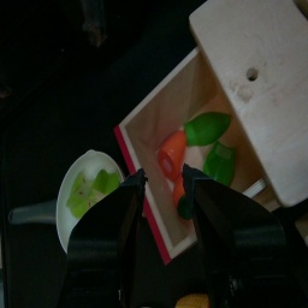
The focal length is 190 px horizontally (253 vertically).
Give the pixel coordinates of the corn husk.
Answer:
[211,127]

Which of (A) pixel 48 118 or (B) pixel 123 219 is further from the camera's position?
(A) pixel 48 118

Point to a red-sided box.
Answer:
(142, 145)

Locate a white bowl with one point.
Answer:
(89,188)

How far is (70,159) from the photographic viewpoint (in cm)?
32.9

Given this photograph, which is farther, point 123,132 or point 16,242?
point 16,242

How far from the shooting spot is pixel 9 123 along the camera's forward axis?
40.5cm

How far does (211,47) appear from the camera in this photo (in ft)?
0.586

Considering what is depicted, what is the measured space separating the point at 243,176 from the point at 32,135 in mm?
387

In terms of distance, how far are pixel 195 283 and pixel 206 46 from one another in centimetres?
20.1

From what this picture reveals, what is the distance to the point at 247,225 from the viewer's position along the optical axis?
0.073 meters

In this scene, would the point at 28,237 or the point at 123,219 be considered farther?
the point at 28,237

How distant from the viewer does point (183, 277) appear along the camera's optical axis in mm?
234

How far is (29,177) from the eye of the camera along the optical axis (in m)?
0.350

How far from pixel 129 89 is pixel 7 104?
0.282 meters

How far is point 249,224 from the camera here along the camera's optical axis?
0.073m

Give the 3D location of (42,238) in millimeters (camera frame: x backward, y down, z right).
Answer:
(-312, 107, -187)

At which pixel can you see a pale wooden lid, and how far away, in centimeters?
(259, 84), 15.8 centimeters

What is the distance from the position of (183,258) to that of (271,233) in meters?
0.185

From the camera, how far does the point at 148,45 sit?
0.337m

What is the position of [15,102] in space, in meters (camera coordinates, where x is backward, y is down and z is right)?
(-0.398, -0.080, -0.298)
